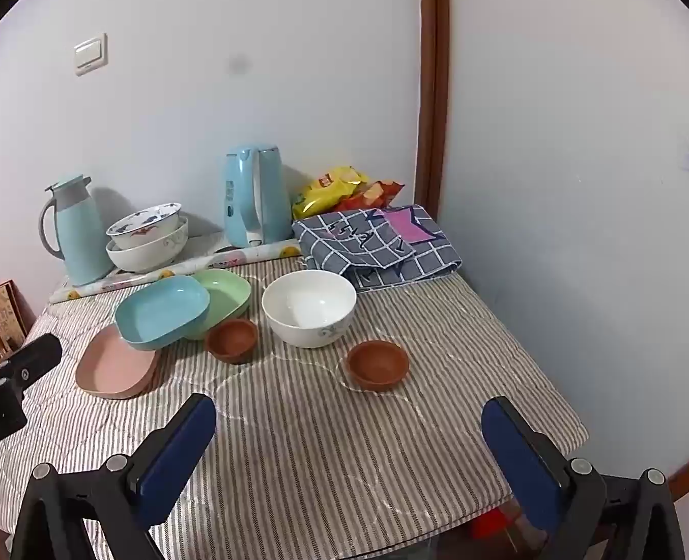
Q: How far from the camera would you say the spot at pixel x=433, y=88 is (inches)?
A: About 25.3 in.
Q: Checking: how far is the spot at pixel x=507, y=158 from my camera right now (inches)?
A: Its depth is about 20.2 in.
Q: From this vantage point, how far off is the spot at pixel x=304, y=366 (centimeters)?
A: 37.9 cm from the camera.
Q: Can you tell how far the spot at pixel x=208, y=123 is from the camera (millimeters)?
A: Maybe 594 mm.
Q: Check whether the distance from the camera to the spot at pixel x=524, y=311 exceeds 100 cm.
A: no
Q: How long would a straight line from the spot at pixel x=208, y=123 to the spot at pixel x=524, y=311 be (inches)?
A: Around 30.5 in, point to point.
